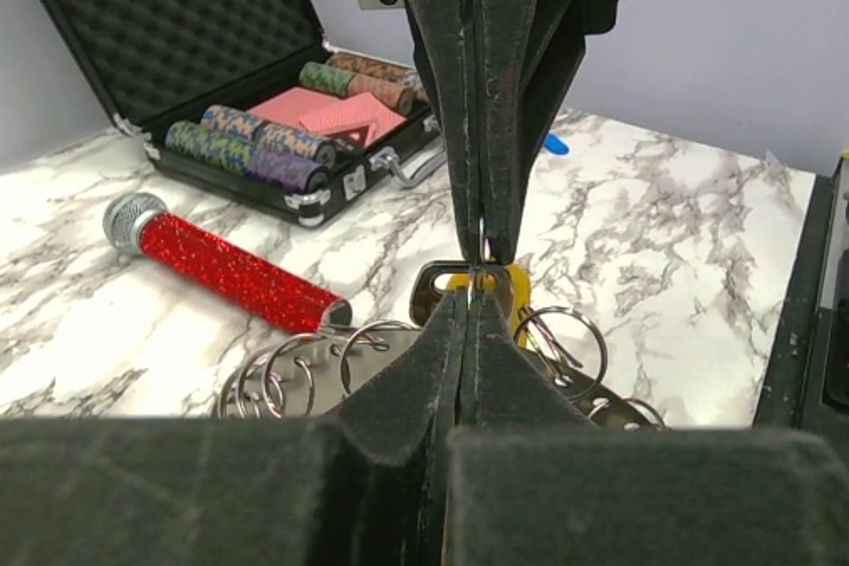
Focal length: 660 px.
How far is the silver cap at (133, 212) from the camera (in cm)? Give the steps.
Real size ~ 4.8 cm
Edges: (113, 246), (146, 193)
Size in the image = sqrt((146 - 113)**2 + (246 - 193)**2) = 62 px
Distance = focal length * real size / size in the image = 660 * 4.8 / 62 = 51.1 cm
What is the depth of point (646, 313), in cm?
52.1
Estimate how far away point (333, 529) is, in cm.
4.3
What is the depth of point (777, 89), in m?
0.749
